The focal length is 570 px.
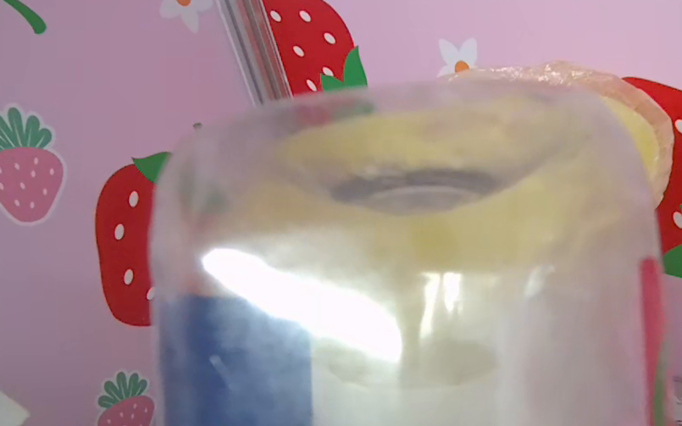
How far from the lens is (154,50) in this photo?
0.693 meters

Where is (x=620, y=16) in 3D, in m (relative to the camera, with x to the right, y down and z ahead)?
(0.225, -0.147, 0.448)

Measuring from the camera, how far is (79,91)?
0.647 m

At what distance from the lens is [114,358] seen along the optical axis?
27.21 inches

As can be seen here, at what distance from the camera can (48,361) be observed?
2.115 feet

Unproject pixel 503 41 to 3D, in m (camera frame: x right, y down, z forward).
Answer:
(0.153, -0.146, 0.533)

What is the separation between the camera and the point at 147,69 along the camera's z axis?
27.13 inches

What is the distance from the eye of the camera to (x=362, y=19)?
0.644m

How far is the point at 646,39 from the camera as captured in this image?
43.8cm

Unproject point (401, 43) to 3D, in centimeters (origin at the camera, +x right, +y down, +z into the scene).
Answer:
(6.8, -16.0, 62.0)

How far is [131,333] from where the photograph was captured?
0.702 metres

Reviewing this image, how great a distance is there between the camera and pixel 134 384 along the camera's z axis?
0.708 meters
